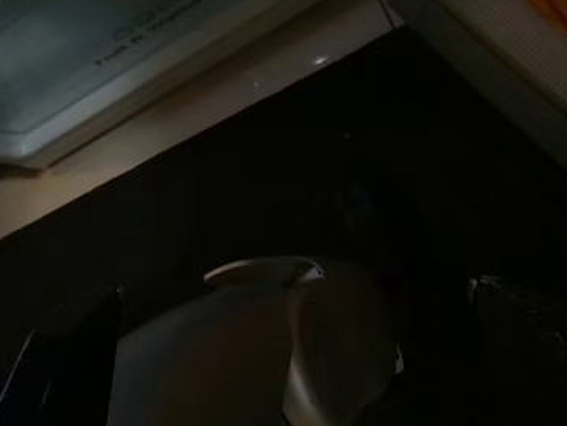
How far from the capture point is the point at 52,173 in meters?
0.80

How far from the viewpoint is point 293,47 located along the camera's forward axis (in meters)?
0.72

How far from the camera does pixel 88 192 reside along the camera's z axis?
2.571ft

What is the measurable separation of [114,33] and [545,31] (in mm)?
411

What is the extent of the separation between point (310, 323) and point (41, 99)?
1.622ft

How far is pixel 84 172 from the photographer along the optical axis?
0.78 m

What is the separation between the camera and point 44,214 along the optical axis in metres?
0.80

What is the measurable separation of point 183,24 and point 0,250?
1.350 feet

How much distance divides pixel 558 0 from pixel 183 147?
0.52 meters

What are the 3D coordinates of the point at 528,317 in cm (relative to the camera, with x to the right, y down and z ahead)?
(3.5, 1.5, 9.4)

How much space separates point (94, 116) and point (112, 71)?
64 millimetres

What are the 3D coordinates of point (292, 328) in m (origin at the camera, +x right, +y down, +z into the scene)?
(0.003, 0.051, 0.277)

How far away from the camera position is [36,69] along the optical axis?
59.1 centimetres

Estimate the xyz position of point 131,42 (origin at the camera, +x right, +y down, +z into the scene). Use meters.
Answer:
(-0.158, -0.175, 0.629)

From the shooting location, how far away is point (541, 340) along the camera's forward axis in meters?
0.09

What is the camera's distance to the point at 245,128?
0.73 metres

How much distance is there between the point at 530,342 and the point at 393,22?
64.9 centimetres

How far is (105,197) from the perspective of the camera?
0.78 meters
